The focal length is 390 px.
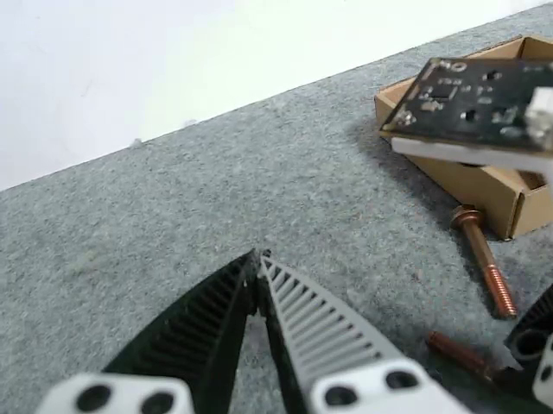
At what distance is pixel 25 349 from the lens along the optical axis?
25.9cm

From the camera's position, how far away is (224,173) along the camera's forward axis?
36.3 cm

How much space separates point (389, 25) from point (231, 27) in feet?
0.599

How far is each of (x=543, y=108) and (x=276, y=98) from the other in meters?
0.384

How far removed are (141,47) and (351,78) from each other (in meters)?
0.227

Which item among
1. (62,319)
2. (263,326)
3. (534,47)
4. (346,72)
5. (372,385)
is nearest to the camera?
(372,385)

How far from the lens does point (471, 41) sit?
17.78 inches

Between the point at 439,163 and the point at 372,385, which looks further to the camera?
the point at 439,163

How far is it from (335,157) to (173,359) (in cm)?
27.9

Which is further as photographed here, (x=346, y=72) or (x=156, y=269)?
(x=346, y=72)

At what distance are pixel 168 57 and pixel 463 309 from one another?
1.152 feet

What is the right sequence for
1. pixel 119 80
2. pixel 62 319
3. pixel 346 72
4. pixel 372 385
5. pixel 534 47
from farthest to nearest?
pixel 346 72 → pixel 119 80 → pixel 534 47 → pixel 62 319 → pixel 372 385

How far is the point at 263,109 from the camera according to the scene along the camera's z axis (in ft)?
1.434

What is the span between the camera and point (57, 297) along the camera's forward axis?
29.0cm

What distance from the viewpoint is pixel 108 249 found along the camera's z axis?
1.040ft

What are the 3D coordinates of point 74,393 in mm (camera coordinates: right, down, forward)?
(-36, 33, 69)

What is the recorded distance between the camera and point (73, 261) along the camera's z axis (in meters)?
0.315

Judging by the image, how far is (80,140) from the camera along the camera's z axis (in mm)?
423

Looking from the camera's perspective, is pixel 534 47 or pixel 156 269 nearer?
pixel 156 269

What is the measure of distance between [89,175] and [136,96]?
9.7 centimetres

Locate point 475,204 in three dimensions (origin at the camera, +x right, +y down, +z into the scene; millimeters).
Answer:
(130, -3, 255)

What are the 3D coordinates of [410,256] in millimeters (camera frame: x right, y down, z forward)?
(85, 30, 246)

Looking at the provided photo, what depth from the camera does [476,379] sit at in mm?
186
